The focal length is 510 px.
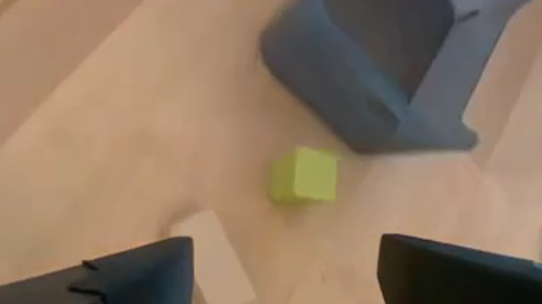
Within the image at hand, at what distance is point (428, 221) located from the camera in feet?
1.293

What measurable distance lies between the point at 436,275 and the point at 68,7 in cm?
25.8

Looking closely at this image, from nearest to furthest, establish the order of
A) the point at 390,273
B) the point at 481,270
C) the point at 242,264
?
the point at 481,270, the point at 390,273, the point at 242,264

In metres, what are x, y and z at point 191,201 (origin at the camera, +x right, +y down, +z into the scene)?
(-0.047, 0.029, 0.296)

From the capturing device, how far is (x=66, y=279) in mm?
68

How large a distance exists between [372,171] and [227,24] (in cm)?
14.6

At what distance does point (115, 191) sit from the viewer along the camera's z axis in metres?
0.273

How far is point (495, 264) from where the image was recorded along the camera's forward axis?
0.250ft

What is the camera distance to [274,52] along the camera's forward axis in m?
0.326

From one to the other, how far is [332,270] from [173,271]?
0.869ft

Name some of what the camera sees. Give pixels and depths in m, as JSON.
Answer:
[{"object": "green cube", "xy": [306, 177], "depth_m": 0.310}, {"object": "tan bar", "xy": [213, 265], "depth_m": 0.292}, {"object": "grey tray", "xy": [397, 33], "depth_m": 0.408}]

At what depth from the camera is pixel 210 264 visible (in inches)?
11.46

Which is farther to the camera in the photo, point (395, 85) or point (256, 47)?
point (395, 85)

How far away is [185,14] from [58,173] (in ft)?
0.413

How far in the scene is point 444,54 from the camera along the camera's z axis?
0.423m

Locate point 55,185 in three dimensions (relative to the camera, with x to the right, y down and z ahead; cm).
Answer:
(-11.3, 1.8, 25.7)

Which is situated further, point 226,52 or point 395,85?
point 395,85

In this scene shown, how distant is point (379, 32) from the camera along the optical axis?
1.309 feet
